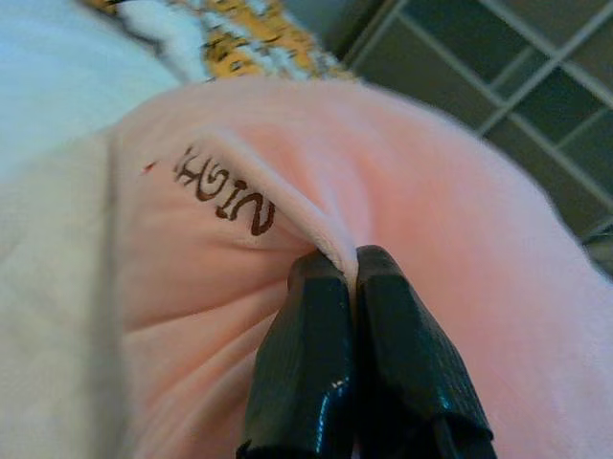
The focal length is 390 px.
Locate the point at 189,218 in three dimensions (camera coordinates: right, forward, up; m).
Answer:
(-0.039, 0.125, 0.004)

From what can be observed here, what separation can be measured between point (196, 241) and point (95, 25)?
1.485ft

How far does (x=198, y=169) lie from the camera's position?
0.130 m

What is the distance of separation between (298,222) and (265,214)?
0.049ft

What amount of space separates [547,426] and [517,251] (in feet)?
0.179

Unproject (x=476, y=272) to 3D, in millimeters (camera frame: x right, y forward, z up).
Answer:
(49, 115, -12)

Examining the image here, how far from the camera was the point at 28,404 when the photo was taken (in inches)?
7.07

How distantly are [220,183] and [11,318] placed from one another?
0.156 m

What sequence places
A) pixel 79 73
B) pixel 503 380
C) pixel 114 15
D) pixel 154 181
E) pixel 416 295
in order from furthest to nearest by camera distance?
pixel 114 15, pixel 79 73, pixel 154 181, pixel 503 380, pixel 416 295

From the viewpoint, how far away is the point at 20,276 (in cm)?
21.2

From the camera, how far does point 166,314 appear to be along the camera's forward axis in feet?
0.403

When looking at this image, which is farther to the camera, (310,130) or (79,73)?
(79,73)

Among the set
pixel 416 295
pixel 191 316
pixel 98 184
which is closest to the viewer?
pixel 416 295

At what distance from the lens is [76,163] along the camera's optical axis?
11.31 inches

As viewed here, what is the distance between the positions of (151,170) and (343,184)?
0.278 ft

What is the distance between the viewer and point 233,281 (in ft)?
0.357

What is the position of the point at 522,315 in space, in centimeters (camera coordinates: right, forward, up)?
(5.9, 10.7, -2.4)

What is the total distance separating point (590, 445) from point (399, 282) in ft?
0.204

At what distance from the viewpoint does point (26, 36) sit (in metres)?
0.352

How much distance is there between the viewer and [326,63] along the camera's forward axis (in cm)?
95.2

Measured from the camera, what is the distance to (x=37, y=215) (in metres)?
0.243

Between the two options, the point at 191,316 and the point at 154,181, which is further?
the point at 154,181

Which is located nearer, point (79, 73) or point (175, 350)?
point (175, 350)
